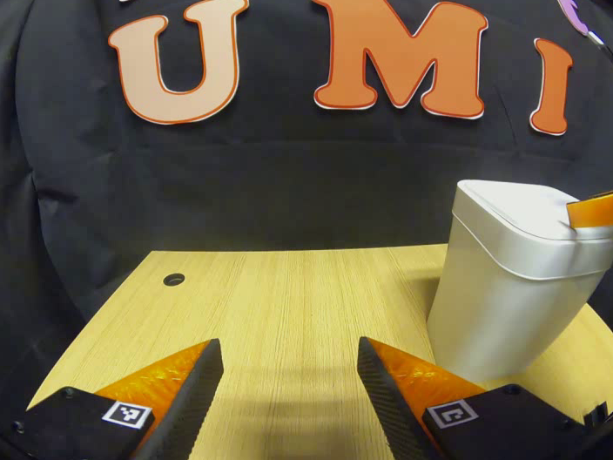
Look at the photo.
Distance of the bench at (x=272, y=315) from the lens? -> 49.7 cm
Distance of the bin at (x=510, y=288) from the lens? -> 23.3 cm
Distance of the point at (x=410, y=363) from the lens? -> 11.1 cm
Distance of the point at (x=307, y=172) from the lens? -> 55.6 cm
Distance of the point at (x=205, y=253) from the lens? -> 67.5 cm
